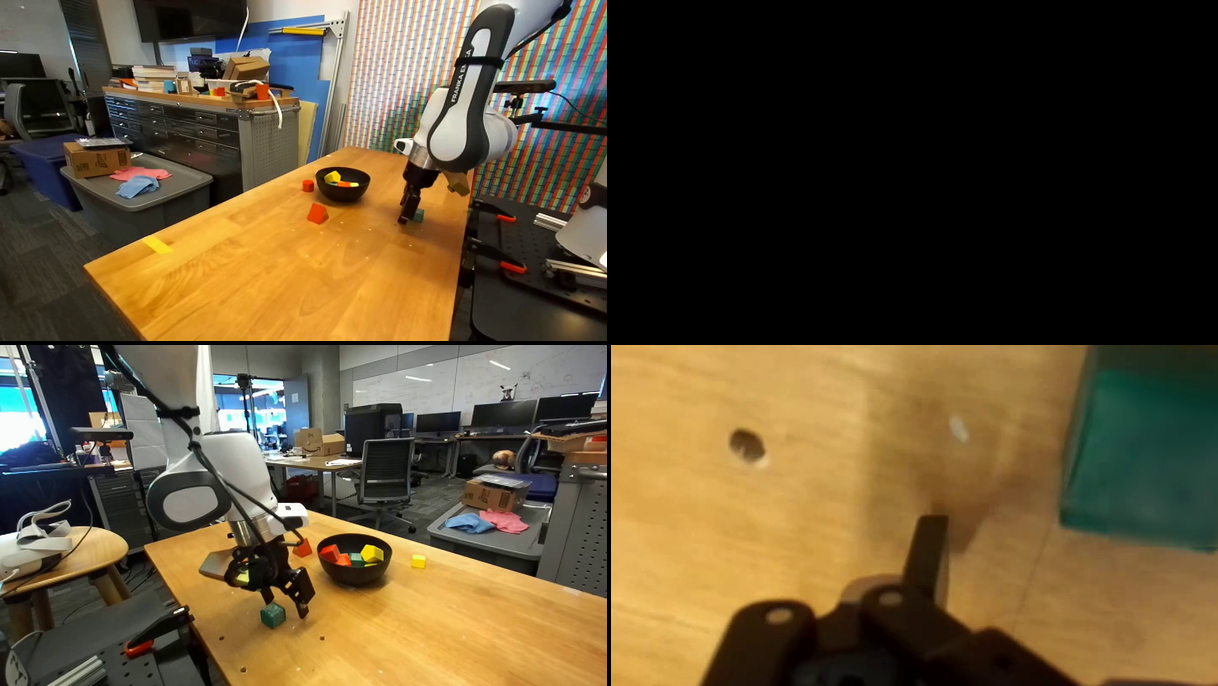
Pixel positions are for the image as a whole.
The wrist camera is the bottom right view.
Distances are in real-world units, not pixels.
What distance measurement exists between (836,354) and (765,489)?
4.0 cm

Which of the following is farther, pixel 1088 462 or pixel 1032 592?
pixel 1032 592

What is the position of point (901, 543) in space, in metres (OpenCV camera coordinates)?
(-0.003, 0.007, 0.162)

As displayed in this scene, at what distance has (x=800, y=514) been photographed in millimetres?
162

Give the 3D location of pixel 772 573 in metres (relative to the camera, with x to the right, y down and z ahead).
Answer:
(-0.038, 0.016, 0.172)

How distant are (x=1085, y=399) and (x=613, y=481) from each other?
0.12 metres

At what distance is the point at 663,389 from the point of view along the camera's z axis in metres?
0.15

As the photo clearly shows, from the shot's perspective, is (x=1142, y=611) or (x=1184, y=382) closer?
(x=1184, y=382)

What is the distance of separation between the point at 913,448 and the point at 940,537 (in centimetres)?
2.3

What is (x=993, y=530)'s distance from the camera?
15.6cm

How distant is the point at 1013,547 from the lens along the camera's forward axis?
0.515 feet

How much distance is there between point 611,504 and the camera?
0.17 metres

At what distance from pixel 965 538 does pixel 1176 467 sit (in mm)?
61

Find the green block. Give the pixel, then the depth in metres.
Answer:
(1167, 449), 0.110 metres

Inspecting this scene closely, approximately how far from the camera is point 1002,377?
0.14m

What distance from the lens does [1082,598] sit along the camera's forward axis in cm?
16.1

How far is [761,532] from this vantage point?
16.6 centimetres
